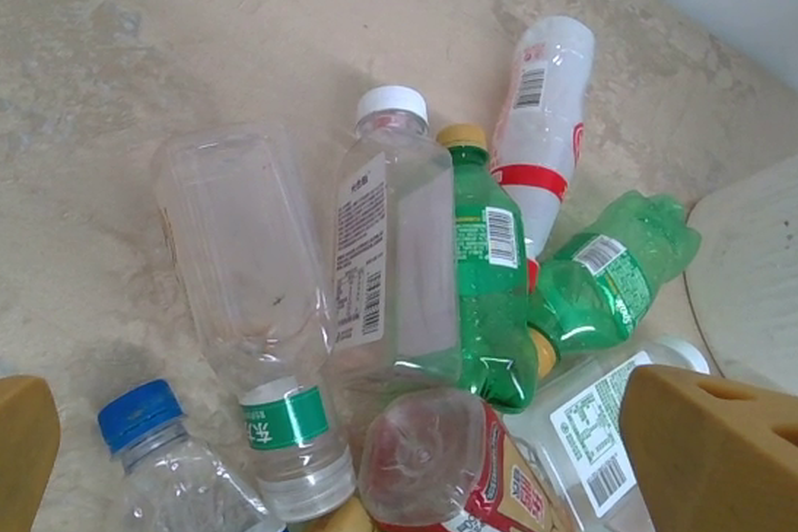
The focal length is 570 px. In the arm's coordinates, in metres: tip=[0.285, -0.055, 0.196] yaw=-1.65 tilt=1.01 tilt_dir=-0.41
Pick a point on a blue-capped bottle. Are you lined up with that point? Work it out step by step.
Blue-capped bottle: pixel (159, 462)
Spot straight below the gripper: (148, 440)
Gap right in the image ≈ 0.005 m
Gap up in the image ≈ -0.008 m
Image right, in the arm's axes = (cos(yaw), sin(yaw)) = (cos(-1.65), sin(-1.65)) = (-0.079, -0.997)
Image up, in the arm's axes = (-sin(yaw), cos(yaw)) = (0.997, -0.079)
Move = gap right · image right + gap up · image up = 0.005 · (-0.079, -0.997) + (-0.008) · (0.997, -0.079) = (-0.008, -0.004) m
Goal = tip + move = (0.285, -0.055) + (-0.008, -0.004) = (0.277, -0.059) m
Distance to move = √((-0.008)² + (-0.004)²) = 0.009 m
Lined up (within 0.02 m)? 0.009 < 0.02, so yes
